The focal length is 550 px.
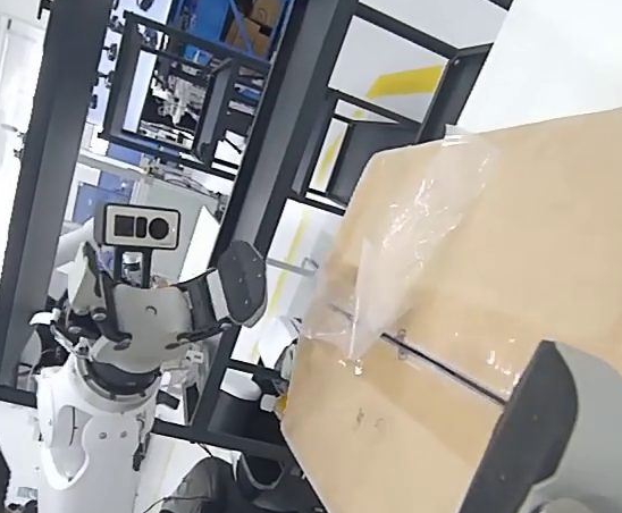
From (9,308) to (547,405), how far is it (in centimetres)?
79.8

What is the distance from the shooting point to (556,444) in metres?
0.079

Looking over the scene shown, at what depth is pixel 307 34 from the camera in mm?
929

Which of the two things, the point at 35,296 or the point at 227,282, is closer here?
the point at 227,282

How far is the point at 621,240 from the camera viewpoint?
20.2 centimetres

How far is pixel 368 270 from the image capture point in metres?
0.370

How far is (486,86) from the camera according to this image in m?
0.632

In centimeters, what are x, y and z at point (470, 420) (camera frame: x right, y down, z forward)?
(7.1, 7.5, 24.8)

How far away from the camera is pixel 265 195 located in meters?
0.839

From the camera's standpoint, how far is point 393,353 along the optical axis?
0.322 metres

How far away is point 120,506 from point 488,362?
39.2 cm

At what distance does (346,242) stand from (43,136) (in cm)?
49.0

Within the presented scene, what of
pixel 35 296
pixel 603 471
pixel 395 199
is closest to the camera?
pixel 603 471

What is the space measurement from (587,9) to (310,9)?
0.555 meters

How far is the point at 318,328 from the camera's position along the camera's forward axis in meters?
0.429

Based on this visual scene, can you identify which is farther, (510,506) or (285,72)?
(285,72)

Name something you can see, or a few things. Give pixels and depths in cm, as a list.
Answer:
- cardboard box [560,257]: 22.6 cm

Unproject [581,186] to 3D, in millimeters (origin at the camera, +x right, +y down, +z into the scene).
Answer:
(108, -27, 228)
